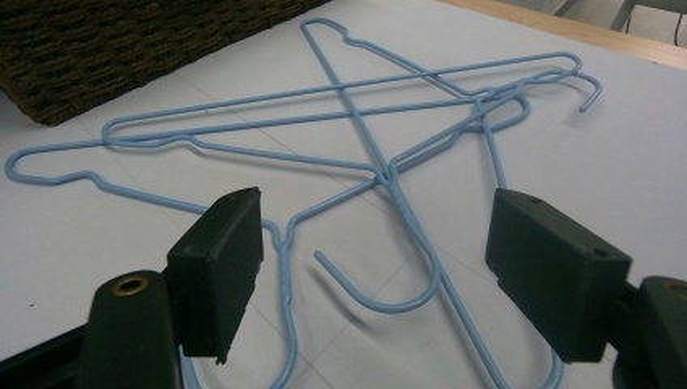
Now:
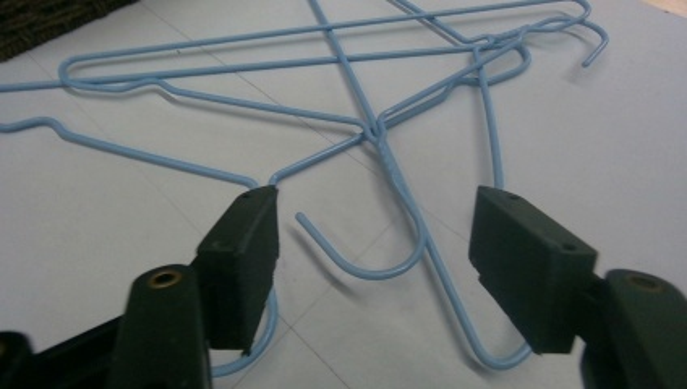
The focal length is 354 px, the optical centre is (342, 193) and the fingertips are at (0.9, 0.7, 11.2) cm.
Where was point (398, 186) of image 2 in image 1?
[411, 225]
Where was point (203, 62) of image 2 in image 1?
[228, 120]
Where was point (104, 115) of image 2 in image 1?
[138, 168]
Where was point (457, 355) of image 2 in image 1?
out of view
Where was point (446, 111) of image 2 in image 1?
[454, 156]
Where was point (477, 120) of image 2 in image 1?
[484, 163]
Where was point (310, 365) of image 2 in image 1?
out of view
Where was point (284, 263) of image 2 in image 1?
[302, 300]
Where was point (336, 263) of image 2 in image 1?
[353, 298]
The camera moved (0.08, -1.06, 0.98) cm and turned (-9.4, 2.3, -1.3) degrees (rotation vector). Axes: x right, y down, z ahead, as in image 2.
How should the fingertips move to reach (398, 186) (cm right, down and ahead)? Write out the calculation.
In image 1: (411, 225)
Lens distortion: small
Corrected for the turn = (411, 225) rotated by (9.4, -2.3, 1.3) degrees = (396, 168)
Shift in y = 168 - 186 = -18 px
Pixels from centre = 168 - 193 = -25 px
Depth = (focal length × move down - pixels from centre × move ahead) / shift = (354 × (-1.06) - (-25) × 0.98) / (-18) = (-375.24 - (-24.5)) / (-18) = -350.74 / (-18) = 19.5 cm
Right of the camera = (x - centre x) × depth / focal length = (398 - 342) × 19.5 / 354 = 3.1 cm
Down from the camera = (y - centre y) × depth / focal length = (186 - 193) × 19.5 / 354 = -0.4 cm
Offset = (right, down, depth) - fingertips = (3.1, -0.4, 19.5) - (0.9, 0.7, 11.2) = (2.2, -1.1, 8.3) cm
Is that point where the fingertips would close? no
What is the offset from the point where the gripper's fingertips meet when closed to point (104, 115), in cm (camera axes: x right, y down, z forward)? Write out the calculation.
In image 1: (138, 168)
Lens distortion: small
Corrected for the turn = (138, 168) rotated by (9.4, -2.3, 1.3) degrees = (114, 102)
Shift in y = 102 - 115 = -13 px
Pixels from centre = 102 - 193 = -91 px
Depth = (focal length × move down - pixels from centre × move ahead) / shift = (354 × (-1.06) - (-91) × 0.98) / (-13) = (-375.24 - (-89.18)) / (-13) = -286.06 / (-13) = 22.0 cm
Right of the camera ≈ -15.0 cm
Down from the camera ≈ -4.9 cm
Offset = (right, down, depth) - fingertips = (-15.0, -4.9, 22.0) - (0.9, 0.7, 11.2) = (-15.9, -5.6, 10.8) cm
Is that point where the fingertips would close? no
